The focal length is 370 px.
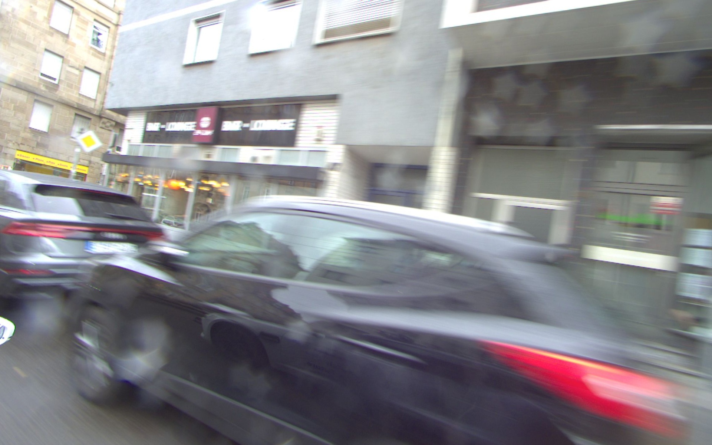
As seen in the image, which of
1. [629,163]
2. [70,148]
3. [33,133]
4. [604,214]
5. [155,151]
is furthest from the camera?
[70,148]

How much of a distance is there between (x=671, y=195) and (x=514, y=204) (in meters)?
2.14

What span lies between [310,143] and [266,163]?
4.60ft

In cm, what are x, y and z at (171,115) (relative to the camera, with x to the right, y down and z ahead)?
(-579, -350, 1139)

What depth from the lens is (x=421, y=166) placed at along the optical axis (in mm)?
8008

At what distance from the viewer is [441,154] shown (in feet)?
20.8

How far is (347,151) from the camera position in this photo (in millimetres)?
7726

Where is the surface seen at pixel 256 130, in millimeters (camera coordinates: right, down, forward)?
(-2598, -2508, 9356)

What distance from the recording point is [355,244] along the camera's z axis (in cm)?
225

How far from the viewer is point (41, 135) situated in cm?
2350

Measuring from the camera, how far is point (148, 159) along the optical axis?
1099 centimetres

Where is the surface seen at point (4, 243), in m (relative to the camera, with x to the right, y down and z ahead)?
(-3.73, 0.12, 3.86)

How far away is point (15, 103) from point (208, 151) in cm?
2112

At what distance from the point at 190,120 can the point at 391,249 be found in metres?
11.0

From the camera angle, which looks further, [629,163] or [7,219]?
[629,163]

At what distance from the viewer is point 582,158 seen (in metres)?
5.65

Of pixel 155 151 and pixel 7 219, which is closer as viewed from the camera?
pixel 7 219

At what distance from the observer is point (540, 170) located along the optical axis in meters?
6.36

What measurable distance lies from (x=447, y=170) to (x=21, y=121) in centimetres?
2809

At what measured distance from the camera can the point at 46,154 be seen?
78.3 feet

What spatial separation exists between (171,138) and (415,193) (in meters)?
7.95

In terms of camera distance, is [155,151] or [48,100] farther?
[48,100]

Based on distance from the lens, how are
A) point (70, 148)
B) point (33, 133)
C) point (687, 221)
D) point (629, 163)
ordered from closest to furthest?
point (687, 221) → point (629, 163) → point (33, 133) → point (70, 148)
